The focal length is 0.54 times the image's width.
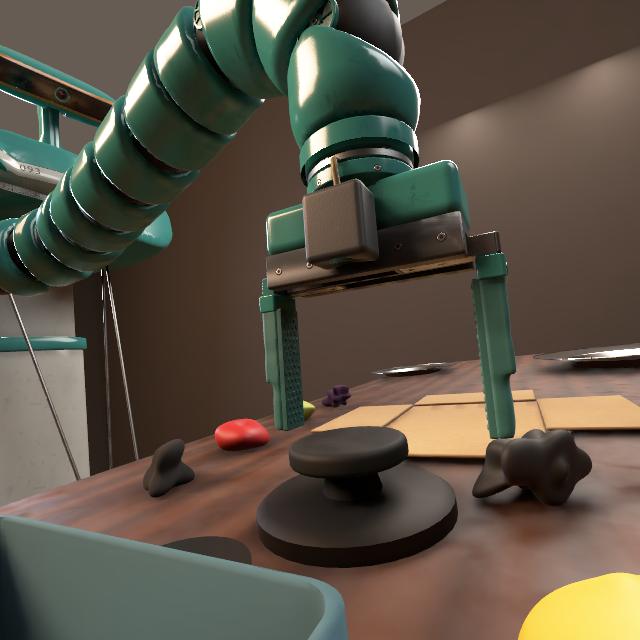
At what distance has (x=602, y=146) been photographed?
1.717 metres

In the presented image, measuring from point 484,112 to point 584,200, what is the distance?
2.327ft

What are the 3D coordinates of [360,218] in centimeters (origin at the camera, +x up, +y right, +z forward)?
(4.6, 1.9, 16.5)

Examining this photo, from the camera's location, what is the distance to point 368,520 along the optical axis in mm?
164

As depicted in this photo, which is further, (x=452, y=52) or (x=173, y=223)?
(x=173, y=223)

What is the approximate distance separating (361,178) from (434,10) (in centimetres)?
267.9

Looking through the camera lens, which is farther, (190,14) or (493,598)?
(190,14)

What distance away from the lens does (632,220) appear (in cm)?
165.5

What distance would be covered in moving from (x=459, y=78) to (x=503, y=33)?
0.924 feet

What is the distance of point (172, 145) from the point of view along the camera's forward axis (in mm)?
326

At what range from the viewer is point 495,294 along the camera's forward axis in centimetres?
16.7

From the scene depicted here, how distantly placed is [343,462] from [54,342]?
86.6 cm

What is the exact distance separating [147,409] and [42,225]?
3151mm

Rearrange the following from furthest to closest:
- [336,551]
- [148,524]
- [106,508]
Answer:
[106,508] → [148,524] → [336,551]

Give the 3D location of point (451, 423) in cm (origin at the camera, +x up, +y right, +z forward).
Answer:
(-10.6, 13.5, 37.1)

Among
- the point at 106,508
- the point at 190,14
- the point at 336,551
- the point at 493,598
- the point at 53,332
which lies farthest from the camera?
the point at 53,332

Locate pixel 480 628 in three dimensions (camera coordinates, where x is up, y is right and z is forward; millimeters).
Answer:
(-95, 49, 111)

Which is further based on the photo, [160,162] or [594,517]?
[160,162]

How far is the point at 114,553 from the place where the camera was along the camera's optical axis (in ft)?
0.286

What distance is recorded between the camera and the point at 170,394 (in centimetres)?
308.1

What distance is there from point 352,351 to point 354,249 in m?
2.151

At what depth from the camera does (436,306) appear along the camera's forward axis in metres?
2.058

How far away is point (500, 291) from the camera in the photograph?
166 mm
